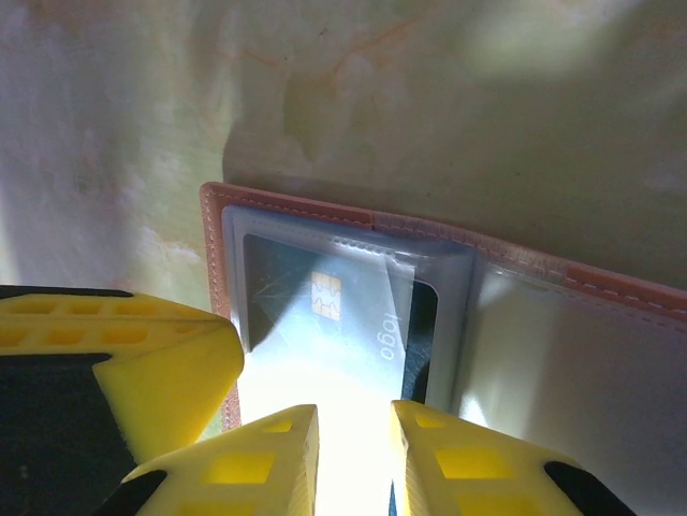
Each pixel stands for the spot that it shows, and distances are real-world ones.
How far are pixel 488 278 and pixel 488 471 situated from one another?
0.036 metres

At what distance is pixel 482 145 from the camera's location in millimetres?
82

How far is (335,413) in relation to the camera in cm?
10.8

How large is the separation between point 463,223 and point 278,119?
5.5cm

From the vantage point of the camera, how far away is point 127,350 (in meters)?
0.093

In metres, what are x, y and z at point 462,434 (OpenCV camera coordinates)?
(0.020, 0.031, 0.073)

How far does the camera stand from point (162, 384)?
9.5 cm

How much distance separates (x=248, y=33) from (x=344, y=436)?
0.351ft

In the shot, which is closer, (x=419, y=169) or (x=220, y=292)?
(x=419, y=169)

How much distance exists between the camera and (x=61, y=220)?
20.1 cm

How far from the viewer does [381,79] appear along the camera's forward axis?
3.52 inches

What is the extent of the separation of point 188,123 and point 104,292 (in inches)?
2.25

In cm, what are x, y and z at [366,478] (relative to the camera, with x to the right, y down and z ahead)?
(0.5, 5.8, 10.9)

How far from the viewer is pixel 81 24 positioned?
0.145 m

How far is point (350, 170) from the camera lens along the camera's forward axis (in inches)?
3.96

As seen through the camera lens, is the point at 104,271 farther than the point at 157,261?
Yes

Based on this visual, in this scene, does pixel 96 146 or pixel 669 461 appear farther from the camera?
pixel 96 146
